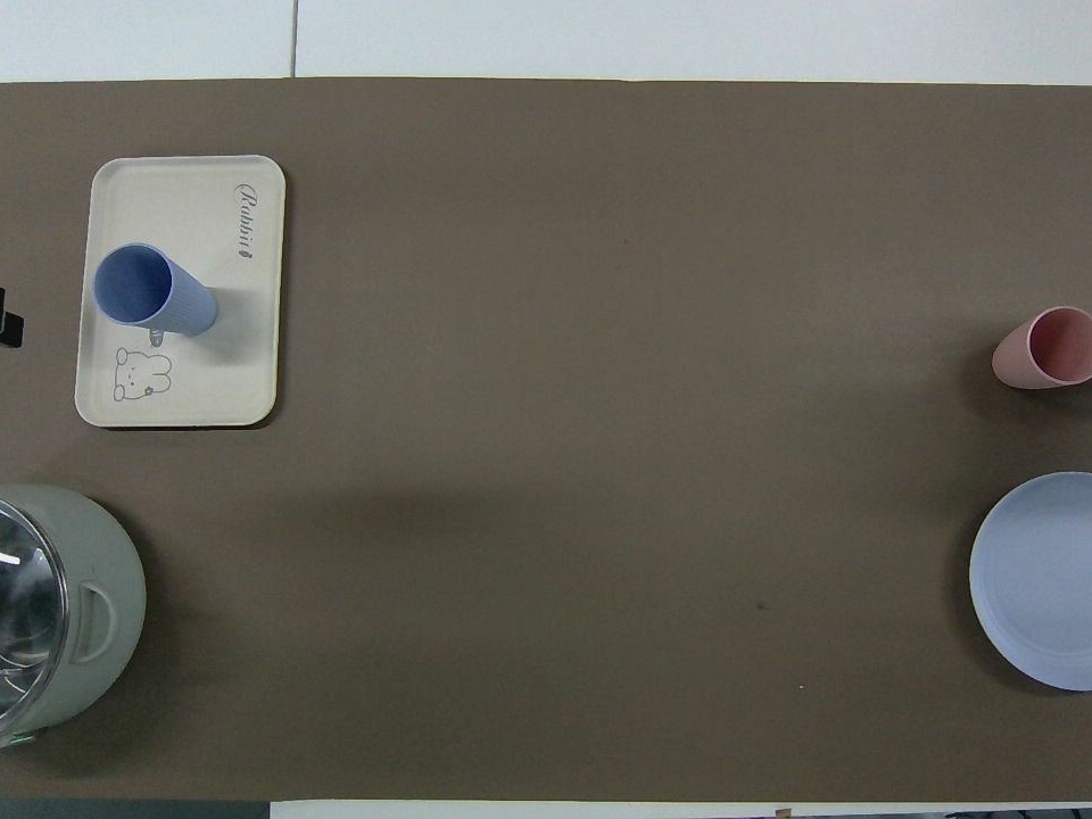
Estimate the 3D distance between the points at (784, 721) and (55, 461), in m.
0.83
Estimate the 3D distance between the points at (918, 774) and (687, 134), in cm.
73.8
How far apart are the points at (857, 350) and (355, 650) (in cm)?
63.5
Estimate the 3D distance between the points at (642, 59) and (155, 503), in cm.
73.7
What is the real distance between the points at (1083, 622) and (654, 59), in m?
0.78
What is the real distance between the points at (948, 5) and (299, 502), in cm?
93.5
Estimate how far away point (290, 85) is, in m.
0.89
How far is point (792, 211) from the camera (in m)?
0.88
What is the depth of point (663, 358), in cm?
86.6
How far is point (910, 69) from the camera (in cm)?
90.6
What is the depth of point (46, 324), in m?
0.88
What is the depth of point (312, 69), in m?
0.90
